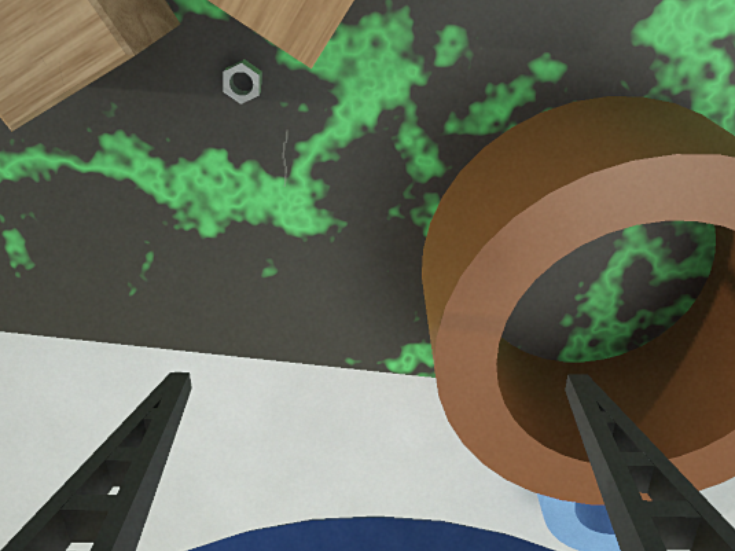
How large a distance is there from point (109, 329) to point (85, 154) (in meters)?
0.062

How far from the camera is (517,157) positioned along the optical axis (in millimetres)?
177

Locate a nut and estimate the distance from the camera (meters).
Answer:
(236,92), 0.185 meters

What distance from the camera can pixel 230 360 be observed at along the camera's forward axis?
0.779 feet

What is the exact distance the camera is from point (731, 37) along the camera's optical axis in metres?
0.182

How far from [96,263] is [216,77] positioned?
74 millimetres

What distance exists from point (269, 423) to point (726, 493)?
17.9 centimetres

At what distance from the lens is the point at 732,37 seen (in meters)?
0.182

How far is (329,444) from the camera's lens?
25.6cm

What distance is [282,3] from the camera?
141 millimetres

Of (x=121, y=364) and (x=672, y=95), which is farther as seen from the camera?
(x=121, y=364)

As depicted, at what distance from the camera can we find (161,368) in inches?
9.42

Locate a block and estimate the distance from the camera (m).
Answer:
(52, 22), 0.140 m

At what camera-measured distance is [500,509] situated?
0.896 ft

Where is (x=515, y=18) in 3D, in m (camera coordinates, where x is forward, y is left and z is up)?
(0.179, -0.039, 0.068)

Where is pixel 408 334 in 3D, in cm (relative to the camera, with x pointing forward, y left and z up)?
(22.9, -1.4, -2.0)

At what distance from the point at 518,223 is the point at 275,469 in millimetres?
154

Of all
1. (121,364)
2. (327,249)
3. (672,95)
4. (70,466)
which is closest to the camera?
(672,95)

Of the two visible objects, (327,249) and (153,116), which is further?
(327,249)
